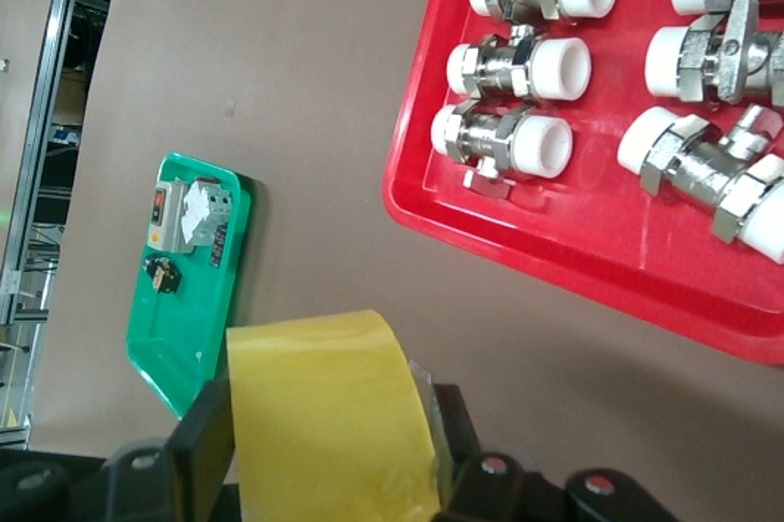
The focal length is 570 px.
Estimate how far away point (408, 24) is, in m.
0.546
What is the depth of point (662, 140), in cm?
31.1
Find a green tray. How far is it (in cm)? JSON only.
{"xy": [175, 328], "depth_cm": 83.8}
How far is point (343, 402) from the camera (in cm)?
14.0
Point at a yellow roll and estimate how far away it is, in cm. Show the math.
Position in the image: (336, 459)
Edge pixels: (237, 446), (427, 429)
Span in the image = √((427 − 237)² + (446 − 429)²) = 191 px
Physical span ≈ 4.6 cm
Depth = focal length × physical span / span in the image = 570 × 4.6 / 191 = 13.7 cm
